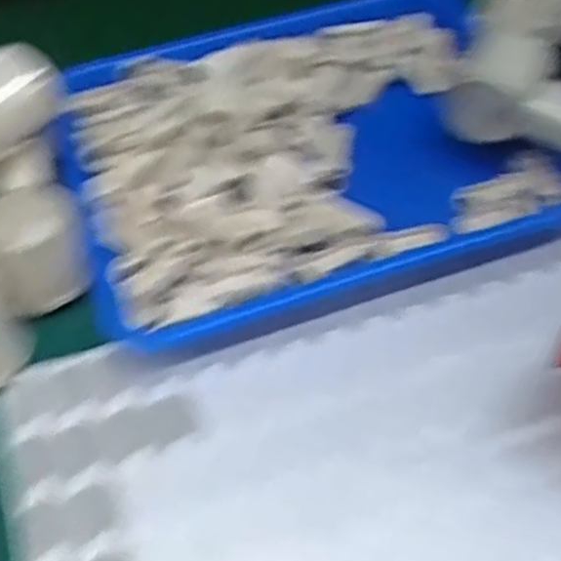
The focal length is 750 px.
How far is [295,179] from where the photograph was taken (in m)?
0.51

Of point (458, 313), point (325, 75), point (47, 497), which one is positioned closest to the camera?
point (47, 497)

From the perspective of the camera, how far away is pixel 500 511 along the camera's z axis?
414 mm

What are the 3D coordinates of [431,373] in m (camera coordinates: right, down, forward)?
(0.089, 0.055, 0.454)

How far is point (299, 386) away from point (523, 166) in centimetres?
22.9

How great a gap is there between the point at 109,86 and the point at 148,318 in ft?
0.64

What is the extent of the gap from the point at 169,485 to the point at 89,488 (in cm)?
4.3

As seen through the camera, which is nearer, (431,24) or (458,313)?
(458,313)

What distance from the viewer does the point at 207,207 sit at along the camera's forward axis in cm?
49.3

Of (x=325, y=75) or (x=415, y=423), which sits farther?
(x=325, y=75)

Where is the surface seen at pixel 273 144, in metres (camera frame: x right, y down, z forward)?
(-0.005, -0.096, 0.526)

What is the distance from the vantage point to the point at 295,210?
19.47 inches

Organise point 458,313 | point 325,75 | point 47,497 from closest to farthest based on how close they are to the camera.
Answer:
1. point 47,497
2. point 458,313
3. point 325,75

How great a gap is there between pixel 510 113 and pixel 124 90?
0.27 metres

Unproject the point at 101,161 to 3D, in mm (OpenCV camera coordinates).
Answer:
(-123, -82, 508)

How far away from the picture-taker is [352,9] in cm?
60.2

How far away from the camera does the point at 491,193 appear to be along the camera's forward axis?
515 millimetres

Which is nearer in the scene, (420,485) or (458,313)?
(420,485)

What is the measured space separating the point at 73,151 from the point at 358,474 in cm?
28.0

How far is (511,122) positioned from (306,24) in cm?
18.5

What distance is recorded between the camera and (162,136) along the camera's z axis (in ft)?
1.69

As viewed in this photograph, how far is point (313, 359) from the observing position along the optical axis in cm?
45.4

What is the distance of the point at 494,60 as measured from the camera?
54.3 centimetres
